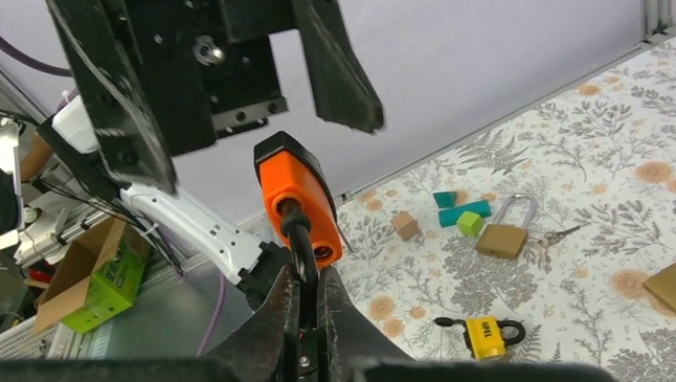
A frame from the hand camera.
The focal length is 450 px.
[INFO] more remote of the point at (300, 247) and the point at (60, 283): The point at (60, 283)
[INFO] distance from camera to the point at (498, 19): 82 cm
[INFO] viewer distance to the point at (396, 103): 87 cm
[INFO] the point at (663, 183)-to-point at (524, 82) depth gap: 29 cm
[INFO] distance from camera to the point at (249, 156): 87 cm
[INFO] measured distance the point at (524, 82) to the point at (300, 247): 87 cm
